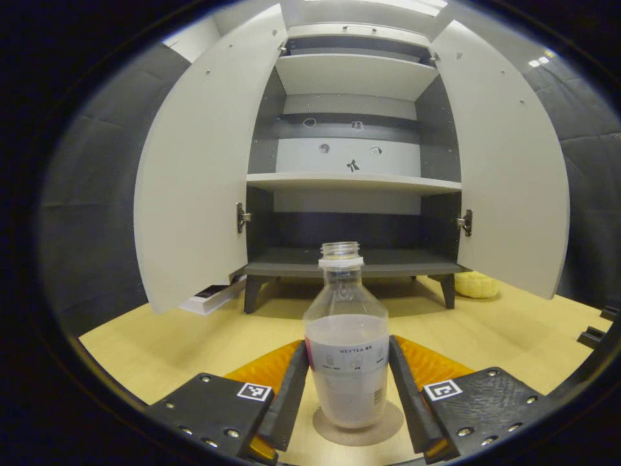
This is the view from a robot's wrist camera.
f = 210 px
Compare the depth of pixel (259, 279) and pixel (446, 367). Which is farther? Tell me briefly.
pixel (259, 279)

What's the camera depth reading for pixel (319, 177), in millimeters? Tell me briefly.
I'd say 389 mm.

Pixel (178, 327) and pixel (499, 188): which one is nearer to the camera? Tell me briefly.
Pixel (499, 188) is the nearer one.

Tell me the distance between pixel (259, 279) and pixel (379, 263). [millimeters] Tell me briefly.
About 270 mm apart.

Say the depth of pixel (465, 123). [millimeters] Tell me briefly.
I'd say 304 mm.

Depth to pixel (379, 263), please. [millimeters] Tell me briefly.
I'd estimate 439 mm.

